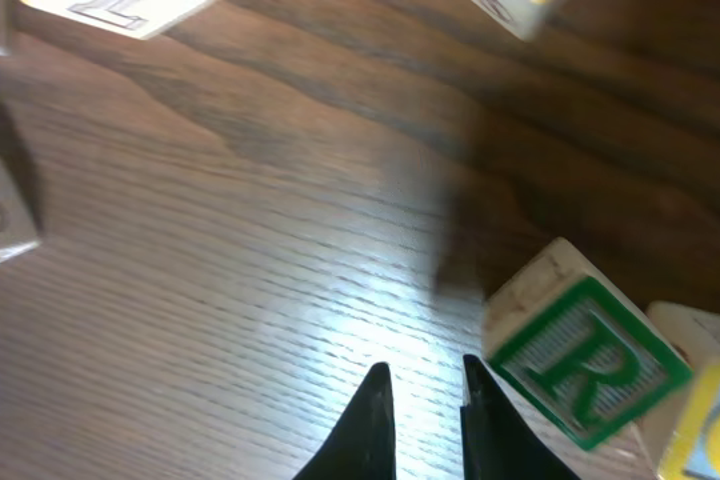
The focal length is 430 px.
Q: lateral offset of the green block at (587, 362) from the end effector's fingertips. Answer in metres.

Should be 0.035 m right.

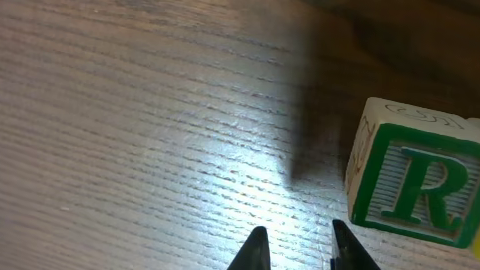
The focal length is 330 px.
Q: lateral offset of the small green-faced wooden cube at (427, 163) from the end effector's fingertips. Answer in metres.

Should be 0.032 m right.

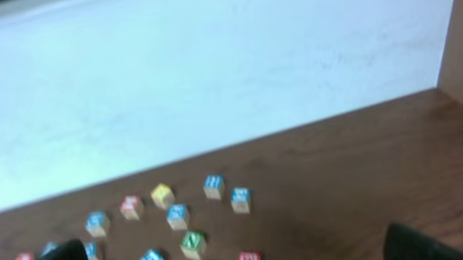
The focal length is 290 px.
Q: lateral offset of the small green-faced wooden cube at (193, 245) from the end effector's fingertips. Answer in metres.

Should be 0.052 m left.

